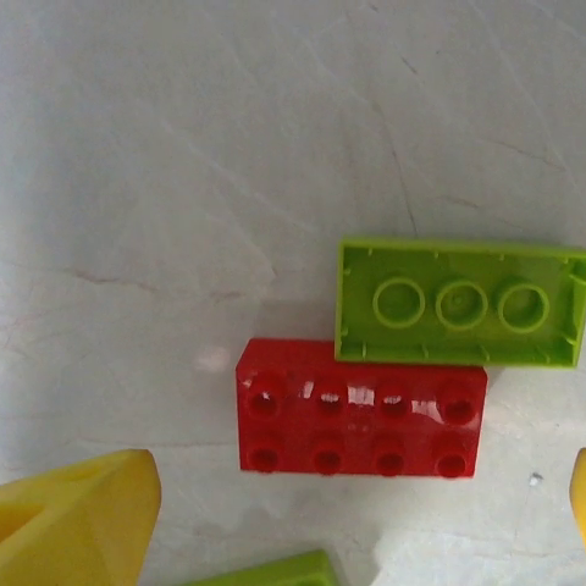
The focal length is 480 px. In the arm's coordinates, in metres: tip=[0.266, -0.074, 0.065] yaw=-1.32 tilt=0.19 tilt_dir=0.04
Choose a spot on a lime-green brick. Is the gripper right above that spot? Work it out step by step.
Lime-green brick: pixel (420, 302)
Spot straight below the gripper: (358, 402)
Gap right in the image ≈ 0.015 m
Gap up in the image ≈ 0.024 m
Image right, in the arm's axes = (cos(yaw), sin(yaw)) = (cos(-1.32), sin(-1.32)) = (0.248, -0.969)
Image up, in the arm's axes = (-sin(yaw), cos(yaw)) = (0.969, 0.248)
Move = gap right × image right + gap up × image up = 0.015 × (0.248, -0.969) + 0.024 × (0.969, 0.248) = (0.027, -0.009) m
Target = tip + move = (0.266, -0.074) + (0.027, -0.009) = (0.293, -0.083) m
Distance to move = √(0.027² + (-0.009)²) = 0.028 m
Lined up (within 0.02 m)? 0.028 ≥ 0.02, so no
